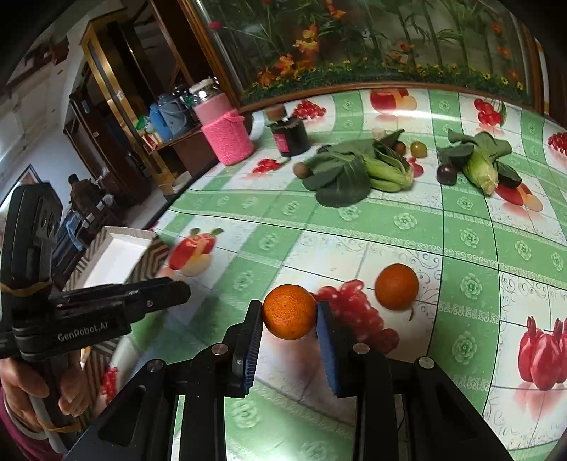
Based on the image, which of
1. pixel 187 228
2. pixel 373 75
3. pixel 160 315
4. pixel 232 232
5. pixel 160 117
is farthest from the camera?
pixel 160 117

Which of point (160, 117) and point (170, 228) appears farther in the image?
point (160, 117)

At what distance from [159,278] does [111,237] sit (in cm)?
31.6

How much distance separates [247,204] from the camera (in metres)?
0.288

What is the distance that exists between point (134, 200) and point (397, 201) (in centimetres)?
396.3

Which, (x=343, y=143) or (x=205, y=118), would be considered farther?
(x=205, y=118)

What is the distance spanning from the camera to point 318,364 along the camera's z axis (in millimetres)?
133

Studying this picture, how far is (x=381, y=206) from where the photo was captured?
20.6cm

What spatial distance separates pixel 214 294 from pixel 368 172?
0.663 ft

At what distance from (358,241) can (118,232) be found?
1.330 feet

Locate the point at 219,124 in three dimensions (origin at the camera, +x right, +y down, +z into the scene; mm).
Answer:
(-122, -237, 342)

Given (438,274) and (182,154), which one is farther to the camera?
(182,154)

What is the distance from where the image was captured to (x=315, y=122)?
0.405 meters

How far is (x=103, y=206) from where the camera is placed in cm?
226.2

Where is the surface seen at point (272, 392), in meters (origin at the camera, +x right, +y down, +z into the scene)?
(-0.009, 0.096, 0.129)

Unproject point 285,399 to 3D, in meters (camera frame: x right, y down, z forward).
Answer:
(0.000, 0.098, 0.123)

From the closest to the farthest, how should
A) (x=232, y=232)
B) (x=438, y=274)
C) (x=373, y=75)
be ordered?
1. (x=438, y=274)
2. (x=232, y=232)
3. (x=373, y=75)

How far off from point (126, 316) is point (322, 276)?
0.146 meters

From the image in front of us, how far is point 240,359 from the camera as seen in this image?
0.074 metres

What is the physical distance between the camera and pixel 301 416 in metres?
0.112

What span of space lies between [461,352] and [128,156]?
15.713ft

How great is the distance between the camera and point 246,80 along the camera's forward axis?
3.394 ft

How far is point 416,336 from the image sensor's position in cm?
12.0
